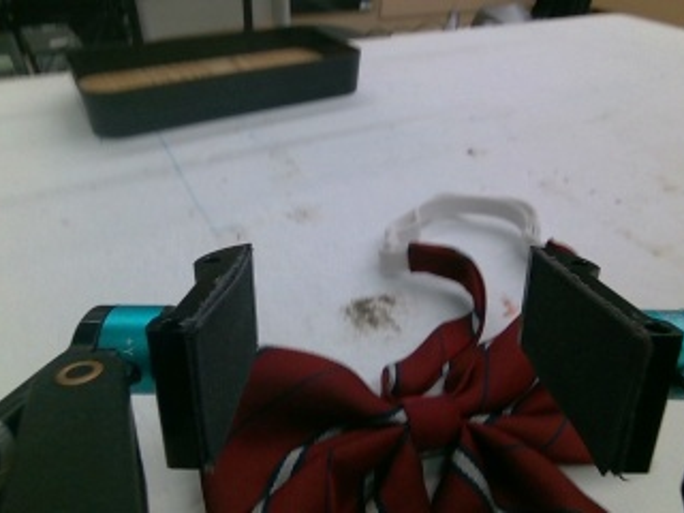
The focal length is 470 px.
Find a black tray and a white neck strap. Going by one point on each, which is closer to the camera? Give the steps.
Black tray: at (212, 90), depth: about 30.5 cm
White neck strap: at (473, 210), depth: about 22.9 cm
Comparison: 22.9 < 30.5
Closer to the camera: white neck strap
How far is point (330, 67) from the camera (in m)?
0.34
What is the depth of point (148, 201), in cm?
23.7
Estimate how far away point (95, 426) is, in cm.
5.3
